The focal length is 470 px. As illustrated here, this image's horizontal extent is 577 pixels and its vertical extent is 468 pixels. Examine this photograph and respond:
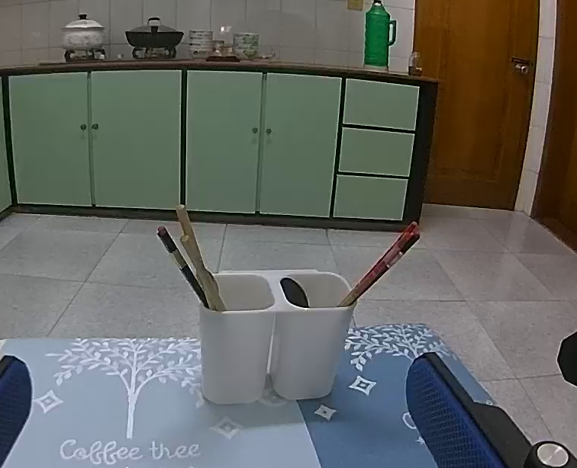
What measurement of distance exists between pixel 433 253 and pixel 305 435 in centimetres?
188.7

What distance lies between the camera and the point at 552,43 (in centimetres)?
246.2

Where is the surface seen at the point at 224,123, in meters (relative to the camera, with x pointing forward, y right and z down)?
(2.133, -0.291, -0.516)

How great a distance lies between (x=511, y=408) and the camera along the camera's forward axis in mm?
1204

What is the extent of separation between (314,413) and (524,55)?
115.73 inches

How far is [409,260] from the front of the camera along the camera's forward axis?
2104mm

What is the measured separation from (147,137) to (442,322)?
1.550 m

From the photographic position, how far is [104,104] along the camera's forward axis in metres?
2.054

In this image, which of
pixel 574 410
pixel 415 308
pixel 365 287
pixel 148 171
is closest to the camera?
pixel 365 287

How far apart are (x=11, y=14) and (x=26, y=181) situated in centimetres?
114.4

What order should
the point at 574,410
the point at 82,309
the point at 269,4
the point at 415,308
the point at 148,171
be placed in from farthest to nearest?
1. the point at 269,4
2. the point at 148,171
3. the point at 415,308
4. the point at 82,309
5. the point at 574,410

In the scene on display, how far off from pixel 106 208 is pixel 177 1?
4.081 feet

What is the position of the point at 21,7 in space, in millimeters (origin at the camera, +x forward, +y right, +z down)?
(2271, -1584, -1403)

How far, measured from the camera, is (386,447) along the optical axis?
0.426m

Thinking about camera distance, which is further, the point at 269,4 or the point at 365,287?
the point at 269,4

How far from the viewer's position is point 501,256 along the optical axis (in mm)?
2221

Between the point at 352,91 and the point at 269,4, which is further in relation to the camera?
the point at 269,4

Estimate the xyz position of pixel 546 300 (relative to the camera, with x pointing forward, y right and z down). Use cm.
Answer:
(182.6, 114.9, 29.3)

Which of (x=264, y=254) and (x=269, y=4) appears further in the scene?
(x=269, y=4)

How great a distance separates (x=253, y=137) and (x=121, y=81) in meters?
0.681

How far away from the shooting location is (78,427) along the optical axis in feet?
1.307

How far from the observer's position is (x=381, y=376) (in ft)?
1.745

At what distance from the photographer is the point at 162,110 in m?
2.087
